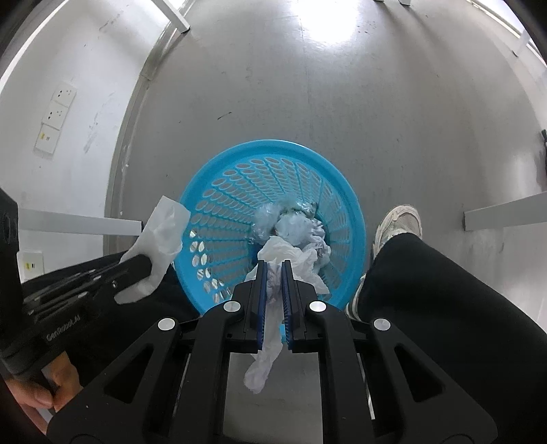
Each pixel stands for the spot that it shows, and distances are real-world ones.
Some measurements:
- So how far is the spot at pixel (242, 55) from the spot at pixel (447, 246)? Use a full sentence.
- The straight-line distance between the spot at pixel (242, 55) and the spot at pixel (447, 246) is 90.6 centimeters.
- For the spot at pixel (349, 150) and the spot at pixel (242, 55), which is farther from the camera? Use a full sentence.
- Between the spot at pixel (349, 150) and the spot at pixel (242, 55), the object deeper in the scene is the spot at pixel (242, 55).
- Is the spot at pixel (297, 155) further away from the camera than the spot at pixel (299, 299)?
- Yes
- Of the spot at pixel (349, 73) and the spot at pixel (447, 246), which has the smaller depth? Use a full sentence.
- In this photo, of the spot at pixel (349, 73) and the spot at pixel (447, 246), the one closer to the camera is the spot at pixel (447, 246).
- What depth would a depth sensor at the camera report for the spot at pixel (291, 153)? Use a full sentence.
- The camera is separated from the spot at pixel (291, 153) by 26.6 centimeters.
